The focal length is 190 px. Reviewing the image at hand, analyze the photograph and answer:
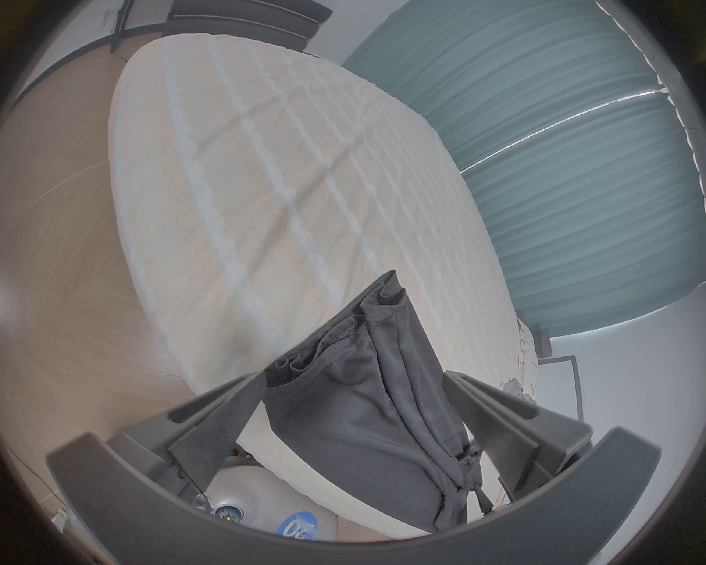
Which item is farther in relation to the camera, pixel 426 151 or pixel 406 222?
pixel 426 151

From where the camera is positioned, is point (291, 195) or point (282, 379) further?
point (291, 195)

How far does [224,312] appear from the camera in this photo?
4.92 inches

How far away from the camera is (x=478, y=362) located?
0.42 m

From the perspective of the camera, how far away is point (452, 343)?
0.34 meters

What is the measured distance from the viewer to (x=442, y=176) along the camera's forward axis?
2.102 ft

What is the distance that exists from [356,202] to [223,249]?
18.0 centimetres

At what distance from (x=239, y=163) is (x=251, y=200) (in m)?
0.05

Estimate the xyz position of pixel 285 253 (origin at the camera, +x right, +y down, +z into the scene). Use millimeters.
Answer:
(-61, -26, 169)

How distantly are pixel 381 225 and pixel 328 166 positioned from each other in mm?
113

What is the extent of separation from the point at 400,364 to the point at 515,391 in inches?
27.54

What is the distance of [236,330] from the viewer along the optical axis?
12.8 centimetres

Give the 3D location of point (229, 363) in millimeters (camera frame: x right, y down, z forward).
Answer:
(-91, 60, 119)

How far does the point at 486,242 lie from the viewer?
905mm

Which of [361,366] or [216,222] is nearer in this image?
[216,222]

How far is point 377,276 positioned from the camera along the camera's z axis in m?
0.24

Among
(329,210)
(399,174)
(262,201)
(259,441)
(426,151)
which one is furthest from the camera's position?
(426,151)

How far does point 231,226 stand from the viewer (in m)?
0.14

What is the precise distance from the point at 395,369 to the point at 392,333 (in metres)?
0.04

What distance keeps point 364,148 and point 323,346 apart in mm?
340

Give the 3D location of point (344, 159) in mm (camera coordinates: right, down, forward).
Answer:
(-12, -186, 258)

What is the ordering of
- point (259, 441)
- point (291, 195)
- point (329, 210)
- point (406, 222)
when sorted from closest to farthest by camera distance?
point (259, 441)
point (291, 195)
point (329, 210)
point (406, 222)

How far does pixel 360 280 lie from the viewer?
0.728 feet
